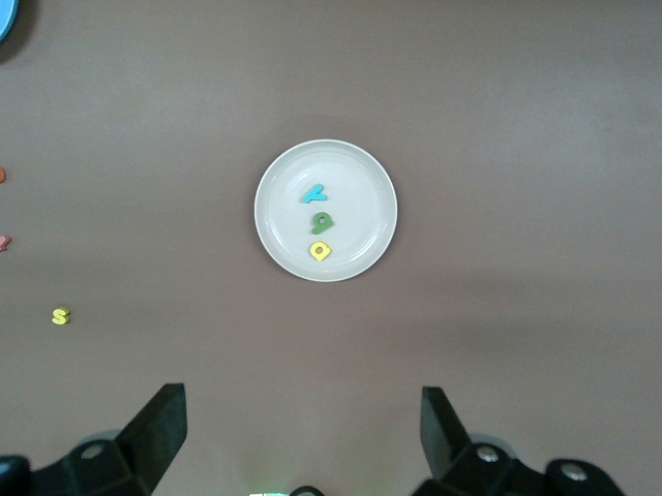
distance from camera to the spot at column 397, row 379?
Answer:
The camera sees the spot at column 397, row 379 at a depth of 628 mm.
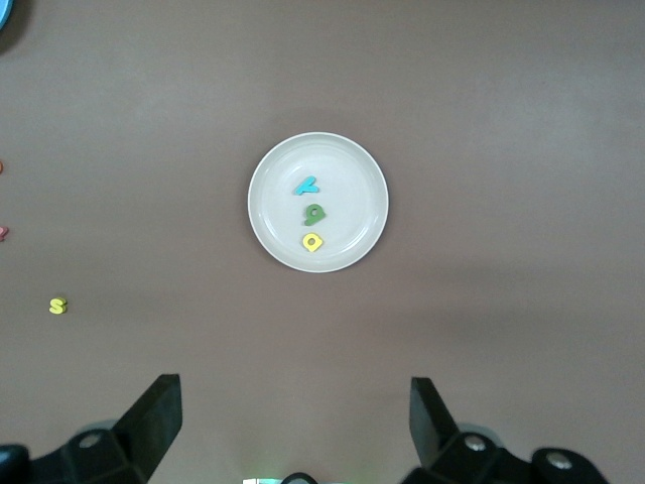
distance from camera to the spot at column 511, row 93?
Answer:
The camera sees the spot at column 511, row 93 at a depth of 545 mm.
